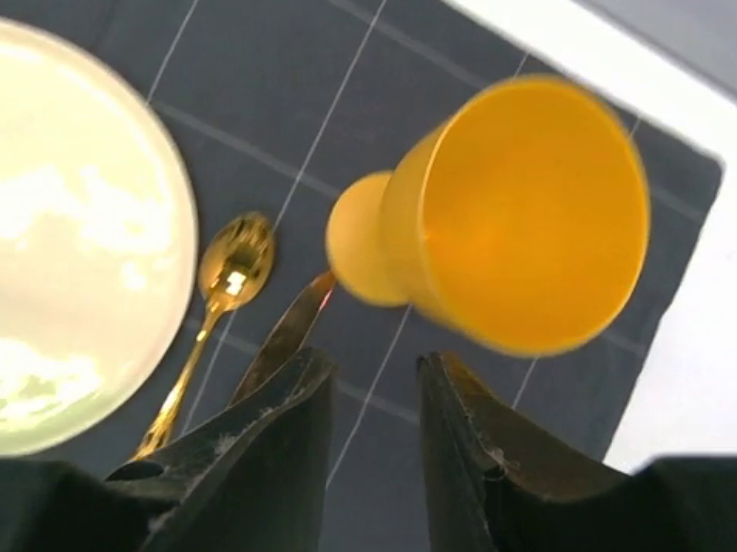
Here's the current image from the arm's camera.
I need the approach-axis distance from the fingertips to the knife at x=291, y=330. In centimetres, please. approximately 11.4cm
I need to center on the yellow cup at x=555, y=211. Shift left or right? right
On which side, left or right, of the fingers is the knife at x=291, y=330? left
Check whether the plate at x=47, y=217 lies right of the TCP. nope
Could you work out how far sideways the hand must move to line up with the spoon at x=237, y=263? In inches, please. left: 2.8in
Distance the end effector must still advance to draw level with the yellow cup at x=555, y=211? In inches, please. approximately 3.2in
